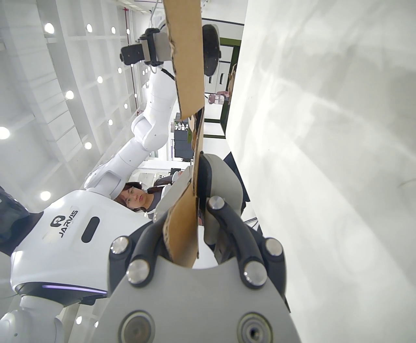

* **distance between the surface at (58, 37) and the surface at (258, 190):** 6.12 metres
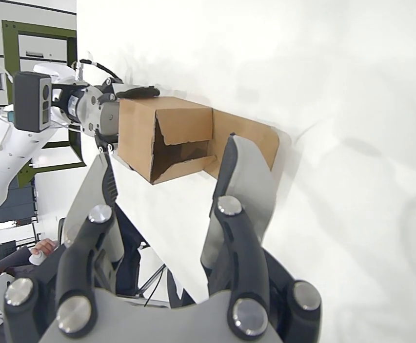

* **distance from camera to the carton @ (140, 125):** 0.25 metres
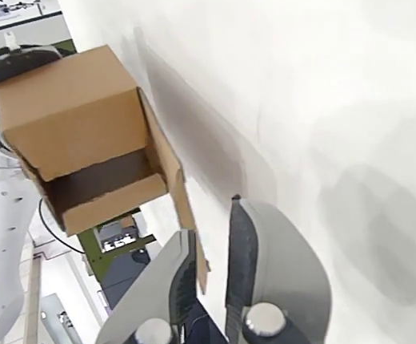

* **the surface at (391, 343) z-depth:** 0.12 metres
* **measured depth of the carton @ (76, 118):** 0.23 metres
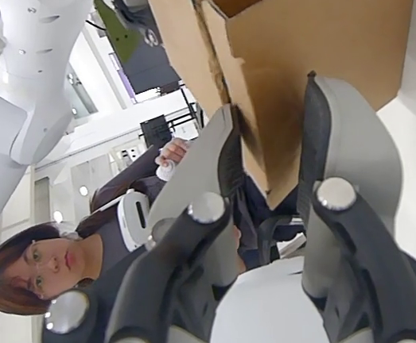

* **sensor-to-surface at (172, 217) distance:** 0.10 metres
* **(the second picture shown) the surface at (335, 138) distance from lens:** 0.19 metres
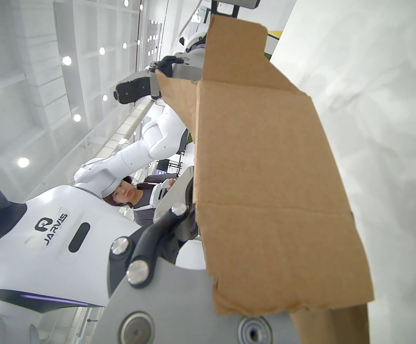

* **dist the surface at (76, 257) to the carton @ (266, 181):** 0.44 metres
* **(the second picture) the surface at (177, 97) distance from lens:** 0.31 metres
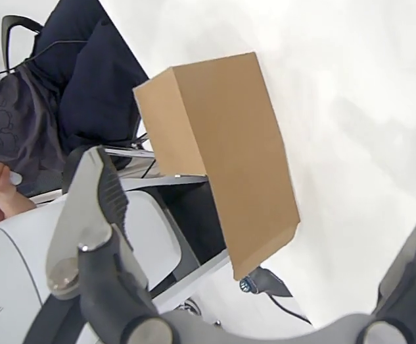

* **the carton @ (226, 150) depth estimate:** 0.24 metres
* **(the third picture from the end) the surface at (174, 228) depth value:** 0.09 metres
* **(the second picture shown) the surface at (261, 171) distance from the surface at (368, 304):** 0.18 metres
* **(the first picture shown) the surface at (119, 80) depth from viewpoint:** 6.08 metres
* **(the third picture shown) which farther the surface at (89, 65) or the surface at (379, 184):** the surface at (89, 65)
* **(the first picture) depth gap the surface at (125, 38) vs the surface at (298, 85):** 5.72 metres
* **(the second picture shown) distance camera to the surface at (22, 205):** 4.38 metres
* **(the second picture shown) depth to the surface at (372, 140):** 0.17 metres
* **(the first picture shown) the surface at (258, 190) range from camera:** 0.43 metres
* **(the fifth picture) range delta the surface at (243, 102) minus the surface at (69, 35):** -3.55 metres
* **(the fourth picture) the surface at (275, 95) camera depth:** 0.11 metres
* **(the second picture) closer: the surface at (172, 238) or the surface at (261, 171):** the surface at (261, 171)
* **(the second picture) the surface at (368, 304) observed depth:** 0.20 metres
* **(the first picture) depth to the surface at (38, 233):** 0.34 metres
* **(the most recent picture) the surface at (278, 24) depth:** 0.22 metres
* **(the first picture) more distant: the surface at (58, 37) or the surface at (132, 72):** the surface at (132, 72)
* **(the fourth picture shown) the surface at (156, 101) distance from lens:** 6.39 metres
